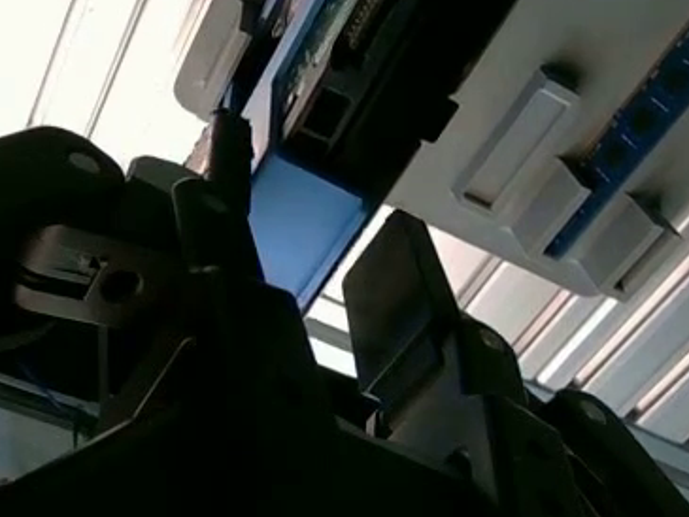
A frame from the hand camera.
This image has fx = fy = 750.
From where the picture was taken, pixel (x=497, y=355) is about 12 centimeters away.
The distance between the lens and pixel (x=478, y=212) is 30 centimeters.
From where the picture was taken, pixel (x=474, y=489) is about 9 centimeters away.
